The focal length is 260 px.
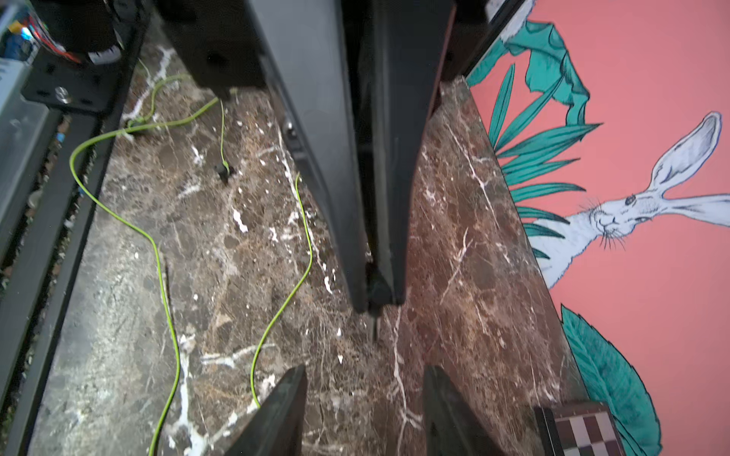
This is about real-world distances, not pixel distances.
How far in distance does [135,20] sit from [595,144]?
790 mm

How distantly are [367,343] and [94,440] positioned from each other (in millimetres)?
259

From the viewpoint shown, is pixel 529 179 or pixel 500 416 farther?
pixel 529 179

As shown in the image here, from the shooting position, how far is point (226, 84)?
9.3 cm

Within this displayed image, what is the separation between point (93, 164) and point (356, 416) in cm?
39.7

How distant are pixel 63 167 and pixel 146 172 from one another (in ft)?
0.228

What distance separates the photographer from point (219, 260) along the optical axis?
297 mm

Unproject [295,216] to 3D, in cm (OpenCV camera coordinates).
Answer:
(-9.1, -2.3, 35.6)

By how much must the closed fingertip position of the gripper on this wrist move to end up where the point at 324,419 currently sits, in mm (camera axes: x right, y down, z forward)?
(-42, 138, 183)

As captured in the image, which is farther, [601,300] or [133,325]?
[601,300]

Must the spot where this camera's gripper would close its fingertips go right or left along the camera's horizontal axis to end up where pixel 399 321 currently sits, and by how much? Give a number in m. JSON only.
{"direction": "right", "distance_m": 0.052}

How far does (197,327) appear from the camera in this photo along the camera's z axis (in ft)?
0.869

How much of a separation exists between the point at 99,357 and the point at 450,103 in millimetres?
745

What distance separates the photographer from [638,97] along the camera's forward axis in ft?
1.421

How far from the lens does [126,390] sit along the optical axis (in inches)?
8.93

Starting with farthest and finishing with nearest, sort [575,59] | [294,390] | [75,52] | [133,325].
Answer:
[575,59]
[75,52]
[133,325]
[294,390]

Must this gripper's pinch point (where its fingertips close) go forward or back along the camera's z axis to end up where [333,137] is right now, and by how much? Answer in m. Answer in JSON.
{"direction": "back", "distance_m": 0.033}

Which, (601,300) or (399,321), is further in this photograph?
(601,300)

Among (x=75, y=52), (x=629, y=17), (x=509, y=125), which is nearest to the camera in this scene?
(x=75, y=52)

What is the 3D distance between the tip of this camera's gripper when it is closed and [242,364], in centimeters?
22.7

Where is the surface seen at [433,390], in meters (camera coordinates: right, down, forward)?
(0.023, 0.046, 0.081)

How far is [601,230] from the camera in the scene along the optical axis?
0.476 m

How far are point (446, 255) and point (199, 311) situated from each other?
36.4 centimetres

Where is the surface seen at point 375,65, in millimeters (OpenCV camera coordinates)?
(3, -39, 64)

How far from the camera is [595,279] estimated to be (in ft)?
1.579

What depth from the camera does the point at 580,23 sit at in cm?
50.5

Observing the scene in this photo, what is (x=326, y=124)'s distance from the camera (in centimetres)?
6.2
